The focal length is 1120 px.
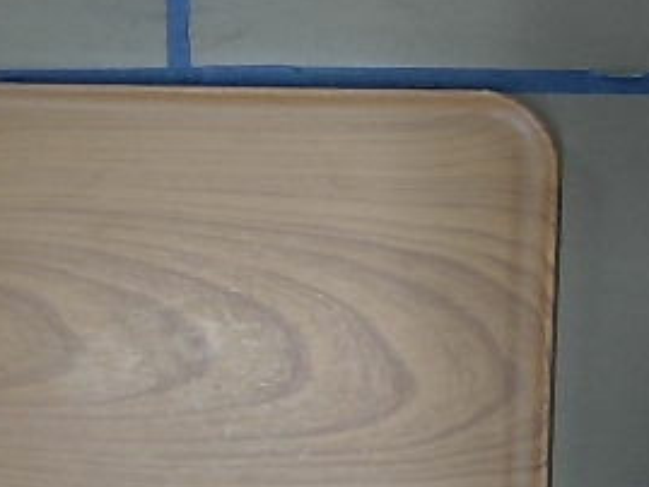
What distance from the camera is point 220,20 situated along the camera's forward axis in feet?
1.569

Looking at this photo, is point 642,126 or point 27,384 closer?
point 642,126

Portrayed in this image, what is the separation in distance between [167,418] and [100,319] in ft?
0.176

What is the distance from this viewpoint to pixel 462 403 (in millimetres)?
489

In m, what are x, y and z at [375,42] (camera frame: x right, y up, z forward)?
(0.022, 0.086, 0.472)

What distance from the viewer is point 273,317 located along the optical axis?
49.3 cm

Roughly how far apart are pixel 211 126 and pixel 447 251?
0.116m

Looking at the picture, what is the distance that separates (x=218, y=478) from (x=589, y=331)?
17.8 cm

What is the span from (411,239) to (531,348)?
0.070m

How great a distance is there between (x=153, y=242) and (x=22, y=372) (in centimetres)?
8.6

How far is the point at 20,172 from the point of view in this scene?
0.496m

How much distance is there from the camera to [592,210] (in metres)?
0.473

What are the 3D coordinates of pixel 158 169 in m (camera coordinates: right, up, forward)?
(-0.072, 0.032, 0.489)

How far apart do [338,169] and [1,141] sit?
0.490 feet

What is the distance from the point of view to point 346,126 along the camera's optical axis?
47.7cm

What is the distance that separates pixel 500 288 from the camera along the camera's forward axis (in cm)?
48.0

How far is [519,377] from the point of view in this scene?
1.590 ft

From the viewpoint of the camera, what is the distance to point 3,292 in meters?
0.505

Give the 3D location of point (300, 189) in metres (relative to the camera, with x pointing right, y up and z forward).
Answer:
(-0.010, 0.024, 0.483)

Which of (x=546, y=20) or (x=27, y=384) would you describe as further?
(x=27, y=384)
